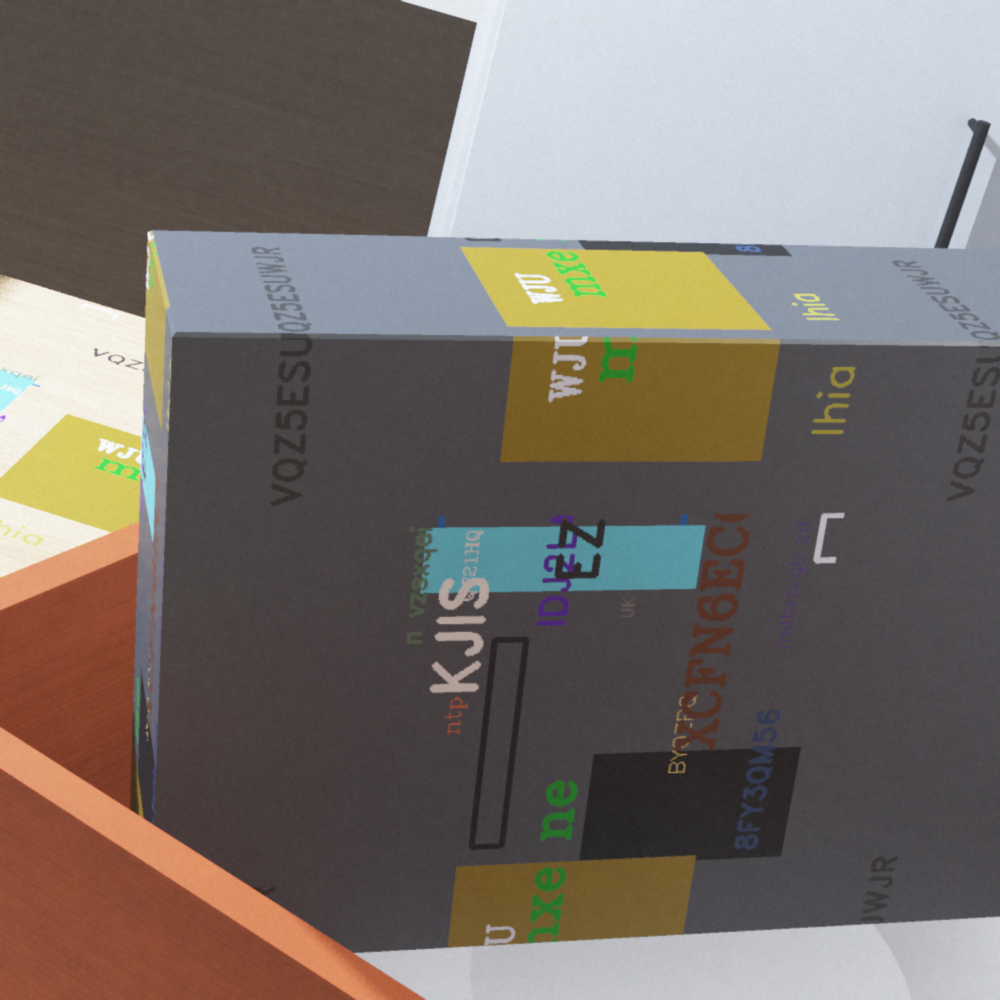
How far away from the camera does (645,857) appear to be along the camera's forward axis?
0.514m

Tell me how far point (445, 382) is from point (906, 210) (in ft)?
4.639

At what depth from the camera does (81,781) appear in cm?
46.9

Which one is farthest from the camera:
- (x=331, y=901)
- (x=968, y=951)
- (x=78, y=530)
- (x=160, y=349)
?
(x=78, y=530)

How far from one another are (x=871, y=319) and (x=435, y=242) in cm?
9.9

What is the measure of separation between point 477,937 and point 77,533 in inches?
13.35

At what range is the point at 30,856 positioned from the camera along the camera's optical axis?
1.536 feet

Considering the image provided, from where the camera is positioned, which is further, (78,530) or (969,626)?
(78,530)

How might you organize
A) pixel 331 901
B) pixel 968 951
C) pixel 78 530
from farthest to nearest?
pixel 78 530 → pixel 968 951 → pixel 331 901

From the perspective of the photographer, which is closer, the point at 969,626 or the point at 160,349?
the point at 160,349

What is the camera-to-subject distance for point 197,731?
0.473 metres

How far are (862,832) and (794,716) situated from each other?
0.040 meters

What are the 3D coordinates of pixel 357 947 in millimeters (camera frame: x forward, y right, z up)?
(508, -33, -104)

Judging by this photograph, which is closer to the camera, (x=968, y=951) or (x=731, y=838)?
(x=731, y=838)

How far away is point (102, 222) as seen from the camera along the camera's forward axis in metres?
3.373

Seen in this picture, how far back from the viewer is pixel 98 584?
1.809ft

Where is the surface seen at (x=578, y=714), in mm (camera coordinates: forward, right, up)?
(492, 18, -48)

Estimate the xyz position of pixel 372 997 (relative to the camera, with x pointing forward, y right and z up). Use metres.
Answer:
(0.429, -0.025, -0.097)

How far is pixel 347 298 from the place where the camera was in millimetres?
459

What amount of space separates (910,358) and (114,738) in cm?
24.5

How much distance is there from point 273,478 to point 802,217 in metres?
1.405

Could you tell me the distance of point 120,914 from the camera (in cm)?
45.8

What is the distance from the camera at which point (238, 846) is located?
48.8 cm
